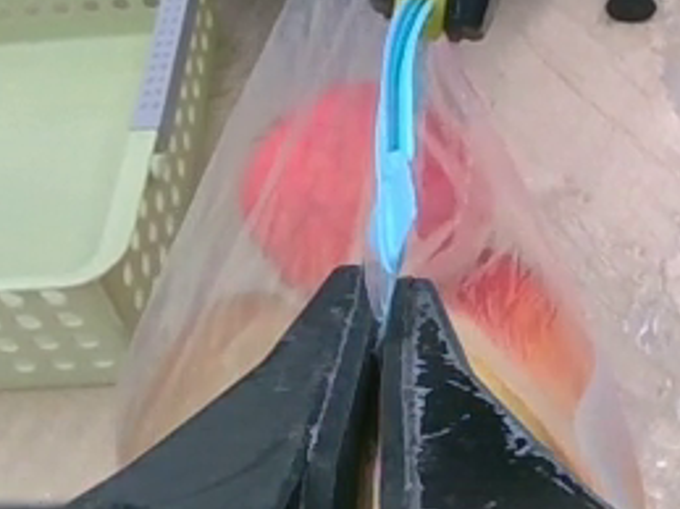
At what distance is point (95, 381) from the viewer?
17.67 inches

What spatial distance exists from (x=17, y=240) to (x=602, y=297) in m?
0.247

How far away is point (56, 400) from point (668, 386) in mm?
230

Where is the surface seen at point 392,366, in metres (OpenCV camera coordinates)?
(0.005, 0.010, 0.111)

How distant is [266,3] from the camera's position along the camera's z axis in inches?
21.98

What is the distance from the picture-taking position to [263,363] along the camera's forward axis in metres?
0.111

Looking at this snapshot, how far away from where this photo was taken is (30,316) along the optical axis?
0.397m

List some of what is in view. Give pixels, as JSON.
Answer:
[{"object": "blue strip", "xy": [395, 132]}]

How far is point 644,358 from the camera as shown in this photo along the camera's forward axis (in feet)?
1.372

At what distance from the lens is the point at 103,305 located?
0.391 meters

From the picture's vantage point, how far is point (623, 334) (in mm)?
425

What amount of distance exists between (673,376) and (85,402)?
22.0cm

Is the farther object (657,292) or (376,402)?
(657,292)

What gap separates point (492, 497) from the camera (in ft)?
0.261

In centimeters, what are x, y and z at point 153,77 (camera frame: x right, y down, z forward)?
(-6.9, -6.6, 42.4)
